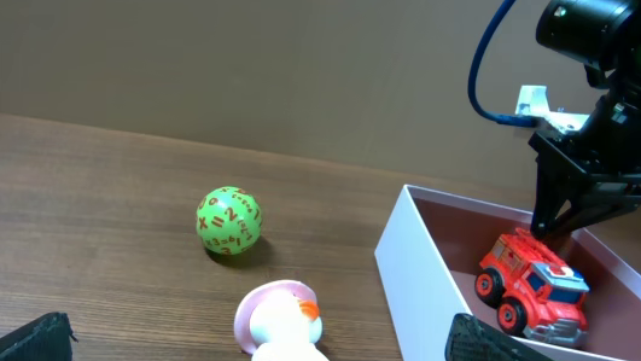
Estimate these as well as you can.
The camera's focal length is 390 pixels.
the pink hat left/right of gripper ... right
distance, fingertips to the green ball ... 10 inches
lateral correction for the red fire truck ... right
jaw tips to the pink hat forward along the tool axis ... 6 inches
